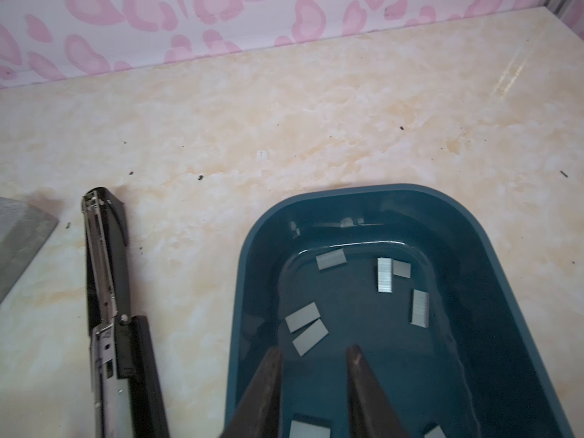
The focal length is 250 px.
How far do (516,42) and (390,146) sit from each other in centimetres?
27.2

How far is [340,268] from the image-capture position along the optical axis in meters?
0.22

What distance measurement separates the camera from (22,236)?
0.26 metres

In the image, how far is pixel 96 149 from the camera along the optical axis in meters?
0.34

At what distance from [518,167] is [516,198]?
39mm

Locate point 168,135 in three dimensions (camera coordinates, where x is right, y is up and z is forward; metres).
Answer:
(-0.161, 0.103, 0.339)

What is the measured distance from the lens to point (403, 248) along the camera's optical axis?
214 mm

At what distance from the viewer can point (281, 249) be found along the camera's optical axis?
0.689 feet

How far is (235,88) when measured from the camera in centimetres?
36.7

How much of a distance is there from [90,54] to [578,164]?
700 millimetres

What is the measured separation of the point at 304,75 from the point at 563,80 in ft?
1.11

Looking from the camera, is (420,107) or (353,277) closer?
(353,277)

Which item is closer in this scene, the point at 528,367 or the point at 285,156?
the point at 528,367

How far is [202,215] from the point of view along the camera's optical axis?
0.889 ft

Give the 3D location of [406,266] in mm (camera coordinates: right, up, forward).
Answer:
(100, -39, 205)

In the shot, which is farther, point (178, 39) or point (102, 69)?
point (102, 69)

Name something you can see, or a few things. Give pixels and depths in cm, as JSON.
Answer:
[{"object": "dark blue tray", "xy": [252, 243], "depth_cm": 17.3}]

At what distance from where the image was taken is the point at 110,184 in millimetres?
312
